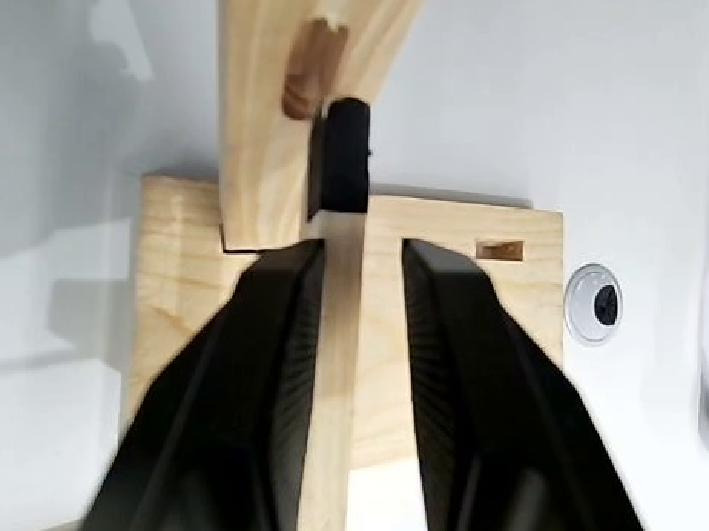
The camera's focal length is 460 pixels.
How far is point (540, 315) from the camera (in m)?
0.264
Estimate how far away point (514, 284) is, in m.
0.258
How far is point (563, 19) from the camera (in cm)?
33.2
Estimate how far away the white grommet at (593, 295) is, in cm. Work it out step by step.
Actual span ≈ 5.7 cm
Edge pixels: (593, 263), (593, 344)
Apparent span = 344 - 263 = 81 px
Distance = focal length * actual span / apparent span = 460 * 5.7 / 81 = 32.4 cm
